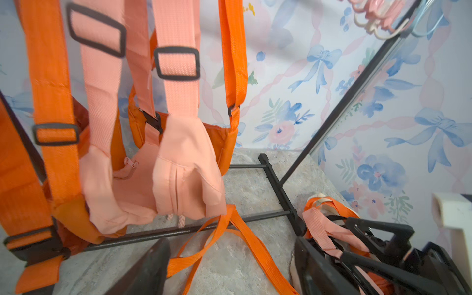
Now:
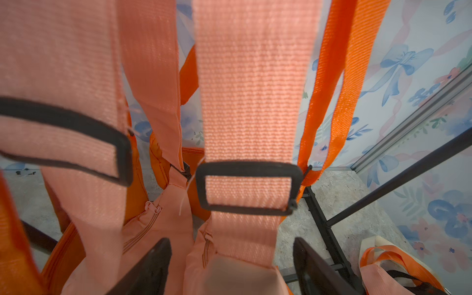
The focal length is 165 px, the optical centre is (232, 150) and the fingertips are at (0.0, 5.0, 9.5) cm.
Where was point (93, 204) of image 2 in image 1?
[102, 73]
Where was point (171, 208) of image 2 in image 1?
[146, 163]
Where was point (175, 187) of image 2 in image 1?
[150, 145]
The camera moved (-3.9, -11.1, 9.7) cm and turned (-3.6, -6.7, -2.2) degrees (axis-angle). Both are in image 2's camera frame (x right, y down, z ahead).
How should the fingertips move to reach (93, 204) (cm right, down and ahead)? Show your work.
In image 1: (102, 73)
Lens distortion: small, but non-square pixels can throw off triangulation
Estimated depth ≈ 8.0 cm
Right of the camera = (x − centre x) × depth ÷ focal length = (93 − 232) × 8.0 ÷ 165 = -6.7 cm
Down from the camera = (y − centre y) × depth ÷ focal length = (204 − 150) × 8.0 ÷ 165 = 2.6 cm
From the fingertips = (right, down, depth) − fingertips = (-6.7, 2.6, 8.0) − (0.0, 5.0, 9.5) = (-6.7, -2.4, -1.5) cm
Between the fingers? no
